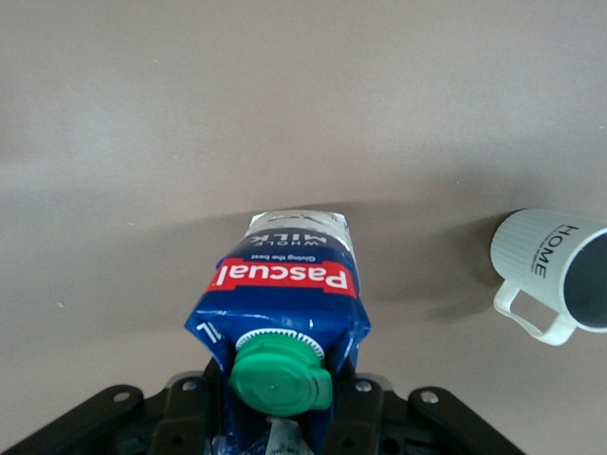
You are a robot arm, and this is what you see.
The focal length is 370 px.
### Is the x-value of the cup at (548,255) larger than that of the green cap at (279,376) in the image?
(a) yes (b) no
a

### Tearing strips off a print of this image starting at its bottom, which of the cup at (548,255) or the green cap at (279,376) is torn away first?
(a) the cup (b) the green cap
b

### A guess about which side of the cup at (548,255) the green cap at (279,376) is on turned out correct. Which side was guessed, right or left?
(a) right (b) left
b

